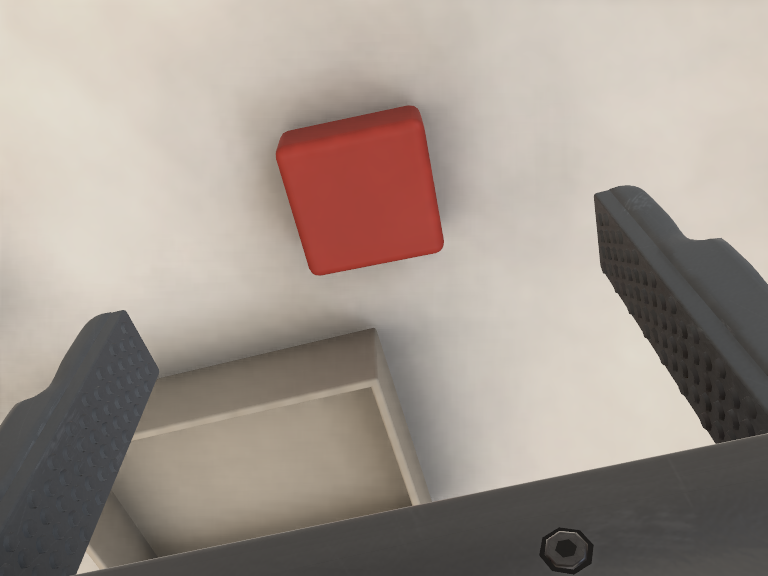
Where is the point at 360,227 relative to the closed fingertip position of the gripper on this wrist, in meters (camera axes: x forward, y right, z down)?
(0.026, -0.001, -0.017)

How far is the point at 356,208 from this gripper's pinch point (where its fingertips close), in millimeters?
32

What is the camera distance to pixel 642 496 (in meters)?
0.062

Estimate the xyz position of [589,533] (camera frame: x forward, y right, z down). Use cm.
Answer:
(6.0, 1.9, 2.3)

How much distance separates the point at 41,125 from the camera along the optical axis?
0.593 feet

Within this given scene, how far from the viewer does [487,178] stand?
19.3cm

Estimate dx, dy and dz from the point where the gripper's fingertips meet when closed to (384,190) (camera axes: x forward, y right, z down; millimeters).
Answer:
(21, 5, -26)

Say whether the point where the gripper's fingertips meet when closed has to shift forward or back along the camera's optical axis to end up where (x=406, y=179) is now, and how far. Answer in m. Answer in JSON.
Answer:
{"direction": "forward", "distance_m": 0.019}

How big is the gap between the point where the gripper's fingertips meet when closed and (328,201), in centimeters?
3.3

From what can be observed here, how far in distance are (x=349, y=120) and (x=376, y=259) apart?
1.54 inches

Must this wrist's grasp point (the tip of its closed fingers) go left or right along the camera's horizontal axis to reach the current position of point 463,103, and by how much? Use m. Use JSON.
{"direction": "right", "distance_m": 0.027}

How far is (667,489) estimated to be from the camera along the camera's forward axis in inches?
2.44

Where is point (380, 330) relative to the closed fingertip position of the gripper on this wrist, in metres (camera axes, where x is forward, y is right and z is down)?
(0.066, 0.004, 0.014)

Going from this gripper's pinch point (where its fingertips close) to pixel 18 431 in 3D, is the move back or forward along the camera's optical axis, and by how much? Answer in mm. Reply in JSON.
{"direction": "back", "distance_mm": 34}

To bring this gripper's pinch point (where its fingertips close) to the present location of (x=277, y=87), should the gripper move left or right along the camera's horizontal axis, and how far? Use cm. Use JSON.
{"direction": "left", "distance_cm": 2.4}

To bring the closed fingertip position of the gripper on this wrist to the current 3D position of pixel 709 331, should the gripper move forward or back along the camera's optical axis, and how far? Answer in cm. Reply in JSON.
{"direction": "back", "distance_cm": 5.7}

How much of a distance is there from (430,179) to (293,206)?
0.124 ft

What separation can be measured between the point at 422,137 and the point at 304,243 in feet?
0.145

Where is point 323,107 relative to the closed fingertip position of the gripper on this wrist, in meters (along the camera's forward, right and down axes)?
(0.026, -0.012, -0.050)

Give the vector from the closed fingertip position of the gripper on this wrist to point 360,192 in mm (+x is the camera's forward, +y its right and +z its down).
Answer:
(21, -1, -26)
